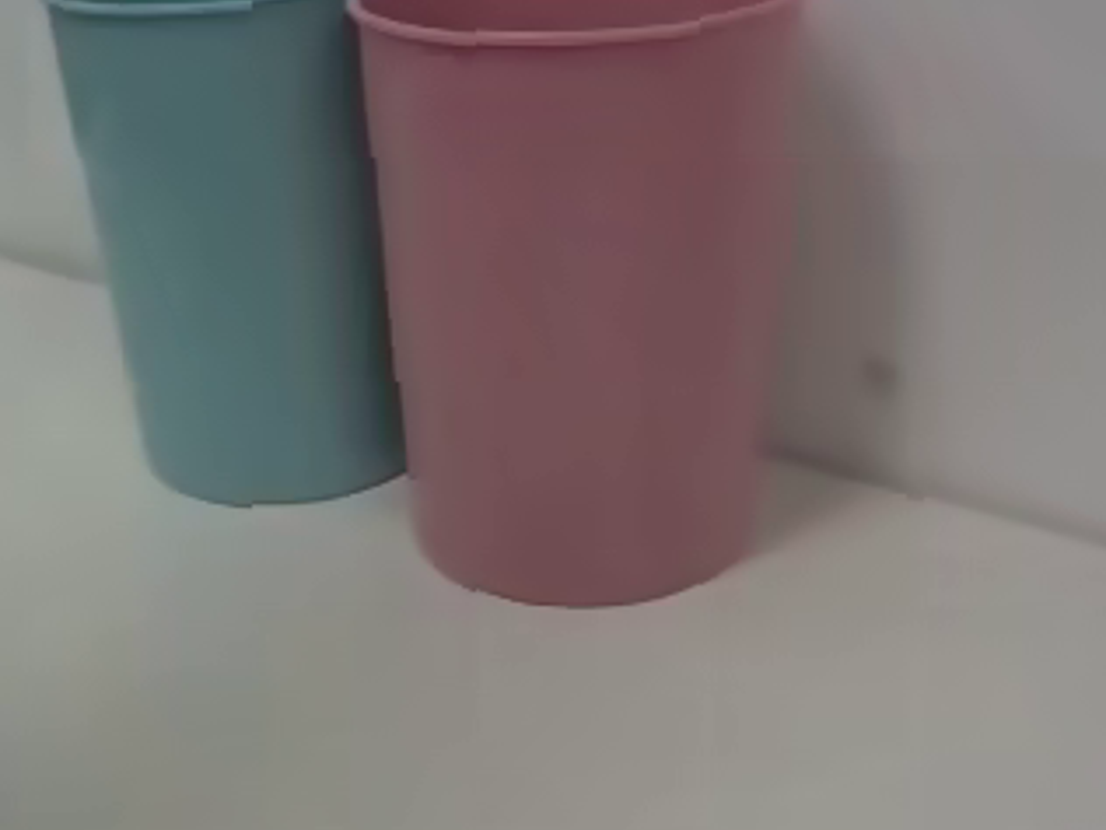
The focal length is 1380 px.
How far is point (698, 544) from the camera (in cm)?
54.8
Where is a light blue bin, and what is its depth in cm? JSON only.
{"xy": [218, 127], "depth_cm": 53.5}
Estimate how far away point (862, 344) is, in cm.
59.2
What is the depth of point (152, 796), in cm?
48.1
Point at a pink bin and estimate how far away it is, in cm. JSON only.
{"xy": [586, 211], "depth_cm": 45.8}
